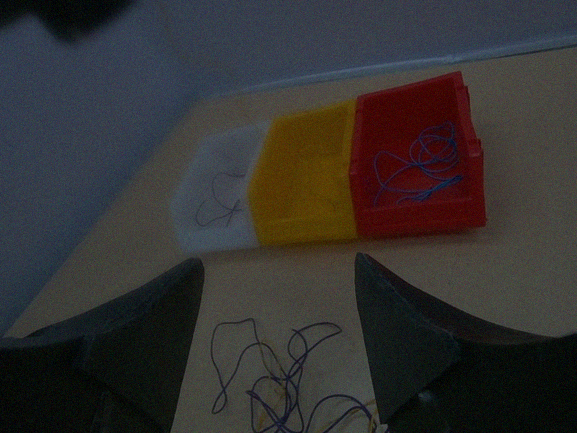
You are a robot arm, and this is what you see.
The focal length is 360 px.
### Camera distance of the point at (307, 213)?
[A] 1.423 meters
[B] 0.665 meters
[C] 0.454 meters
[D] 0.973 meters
C

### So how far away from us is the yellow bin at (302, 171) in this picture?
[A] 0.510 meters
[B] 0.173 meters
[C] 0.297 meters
A

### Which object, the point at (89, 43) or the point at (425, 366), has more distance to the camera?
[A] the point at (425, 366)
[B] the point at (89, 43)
B

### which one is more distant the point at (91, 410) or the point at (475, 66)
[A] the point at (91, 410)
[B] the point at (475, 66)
B

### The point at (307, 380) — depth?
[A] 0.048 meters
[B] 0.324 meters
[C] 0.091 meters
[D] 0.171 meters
B

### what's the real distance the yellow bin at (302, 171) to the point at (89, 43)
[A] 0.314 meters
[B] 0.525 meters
B

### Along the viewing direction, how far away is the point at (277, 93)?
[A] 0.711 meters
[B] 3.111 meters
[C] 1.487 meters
A

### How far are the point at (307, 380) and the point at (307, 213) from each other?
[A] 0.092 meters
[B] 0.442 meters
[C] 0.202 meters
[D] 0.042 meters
C

